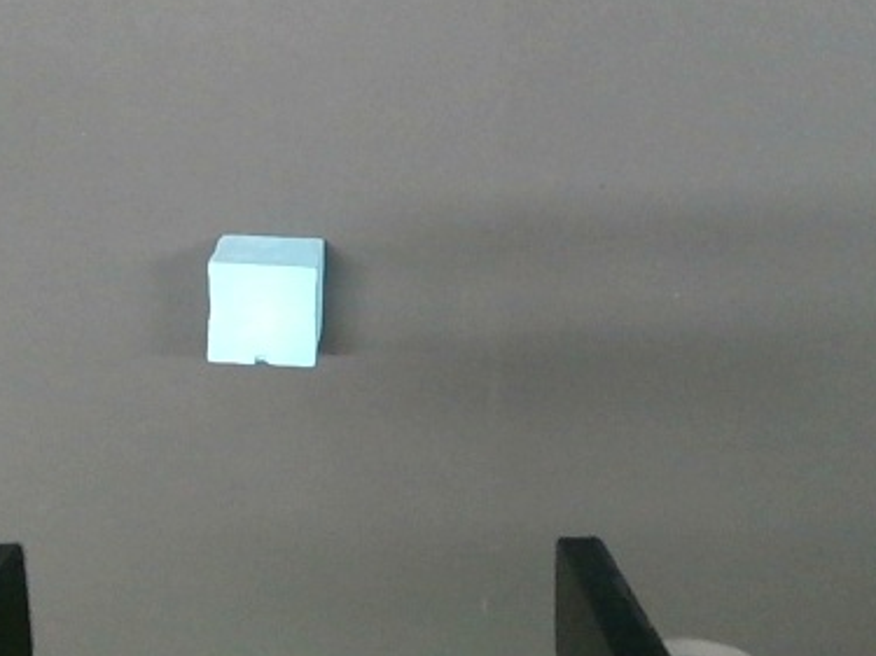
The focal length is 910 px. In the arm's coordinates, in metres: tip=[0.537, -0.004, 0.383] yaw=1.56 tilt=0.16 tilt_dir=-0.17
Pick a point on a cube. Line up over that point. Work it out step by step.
Cube: pixel (262, 299)
Where the gripper would land: (352, 198)
Offset right in the image: about -0.049 m
Offset up in the image: about -0.043 m
Image right, in the arm's axes = (cos(yaw), sin(yaw)) = (cos(1.56), sin(1.56)) = (0.011, 1.000)
Image up, in the arm's axes = (-sin(yaw), cos(yaw)) = (-1.000, 0.011)
Move = offset right * image right + offset up * image up = -0.049 * (0.011, 1.000) + (-0.043) * (-1.000, 0.011) = (0.042, -0.049) m
Goal = tip + move = (0.537, -0.004) + (0.042, -0.049) = (0.579, -0.053) m
Distance to move = sqrt(0.042^2 + (-0.049)^2) = 0.065 m
Lined up already (within 0.02 m)? 0.065 >= 0.02, so no
